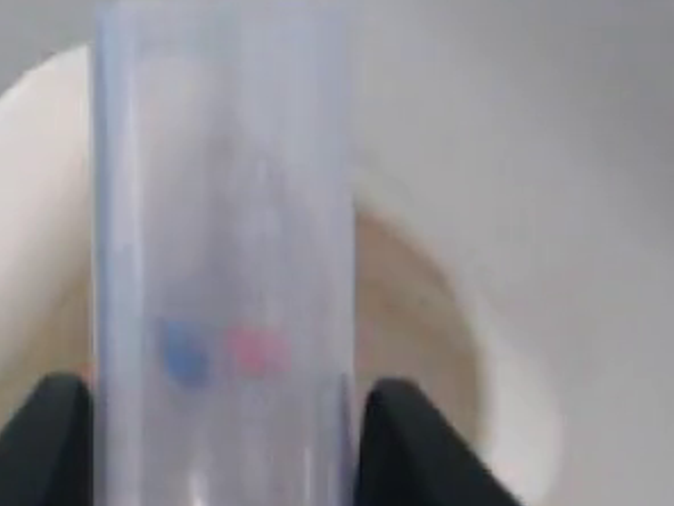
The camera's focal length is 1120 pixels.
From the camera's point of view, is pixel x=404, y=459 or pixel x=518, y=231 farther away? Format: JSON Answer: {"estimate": "pixel x=518, y=231"}
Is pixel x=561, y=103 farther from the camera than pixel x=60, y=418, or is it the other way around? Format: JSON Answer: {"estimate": "pixel x=561, y=103"}
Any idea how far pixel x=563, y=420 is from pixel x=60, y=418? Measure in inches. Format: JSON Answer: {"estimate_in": 12.1}
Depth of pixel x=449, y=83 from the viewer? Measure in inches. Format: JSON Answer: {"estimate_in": 17.0}
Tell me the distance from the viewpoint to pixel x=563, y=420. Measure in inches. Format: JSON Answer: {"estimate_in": 15.4}
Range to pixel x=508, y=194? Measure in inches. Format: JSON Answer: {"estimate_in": 16.3}
